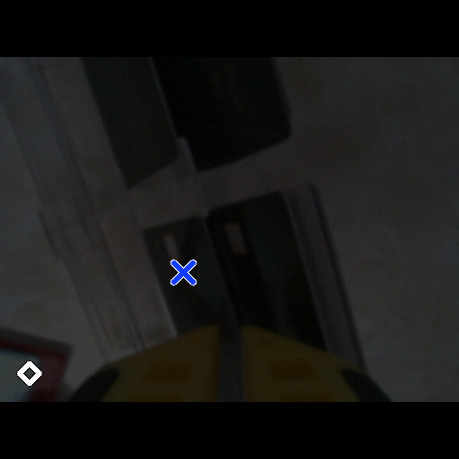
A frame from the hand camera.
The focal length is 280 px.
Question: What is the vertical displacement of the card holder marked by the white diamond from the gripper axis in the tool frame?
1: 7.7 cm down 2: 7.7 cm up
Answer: 1: 7.7 cm down

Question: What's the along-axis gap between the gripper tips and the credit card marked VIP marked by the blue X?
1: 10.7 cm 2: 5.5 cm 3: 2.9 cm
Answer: 3: 2.9 cm

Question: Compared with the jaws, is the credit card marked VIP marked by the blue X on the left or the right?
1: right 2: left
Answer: 2: left

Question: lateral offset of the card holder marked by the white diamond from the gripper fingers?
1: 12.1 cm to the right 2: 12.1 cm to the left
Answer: 2: 12.1 cm to the left

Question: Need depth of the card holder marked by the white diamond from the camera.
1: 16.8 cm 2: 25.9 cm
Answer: 1: 16.8 cm

